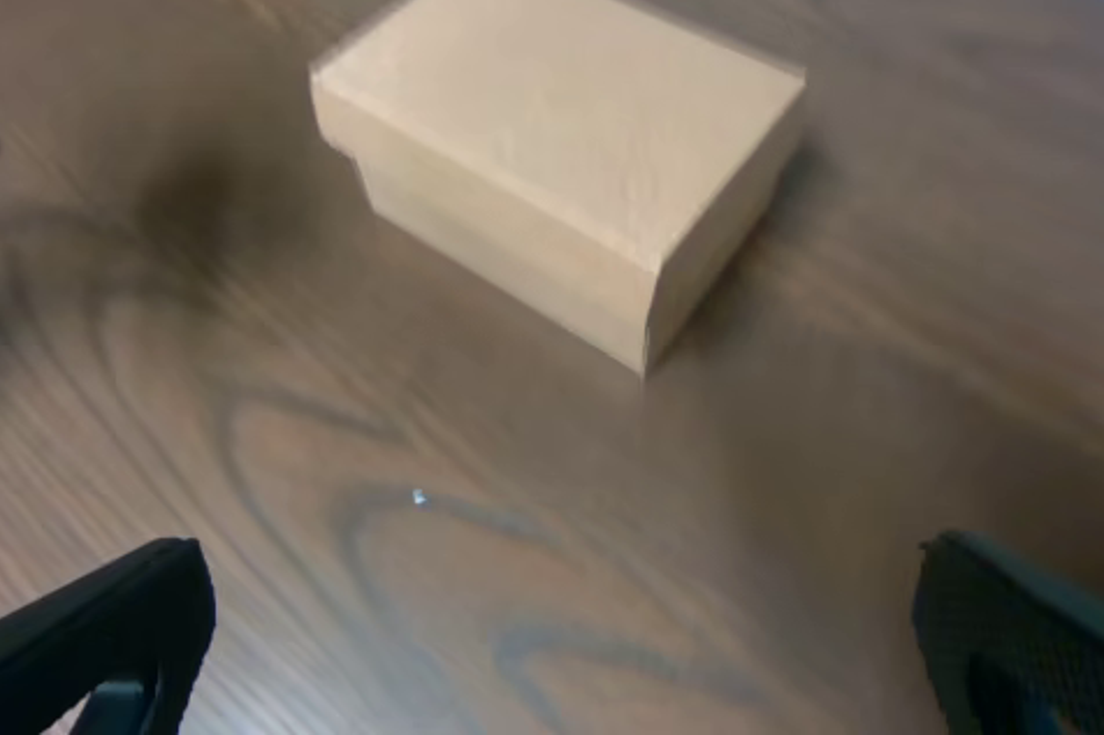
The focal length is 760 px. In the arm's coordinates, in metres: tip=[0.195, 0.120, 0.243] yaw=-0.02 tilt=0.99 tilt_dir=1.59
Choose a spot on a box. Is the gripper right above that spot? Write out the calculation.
Box: at (564, 131)
Going straight down, the gripper lands at: (589, 723)
Gap right in the picture ≈ -0.006 m
Gap up in the picture ≈ 0.226 m
Picture right, in the arm's axes = (cos(yaw), sin(yaw)) = (cos(-0.02), sin(-0.02)) = (1.000, -0.020)
Picture up, in the arm's axes = (-sin(yaw), cos(yaw)) = (0.020, 1.000)
Move = gap right × picture right + gap up × picture up = -0.006 × (1.000, -0.020) + 0.226 × (0.020, 1.000) = (-0.001, 0.226) m
New position = tip + move = (0.195, 0.120) + (-0.001, 0.226) = (0.194, 0.346) m
Distance to move = √((-0.001)² + 0.226²) = 0.226 m
Lined up (within 0.02 m)? 0.226 ≥ 0.02, so no
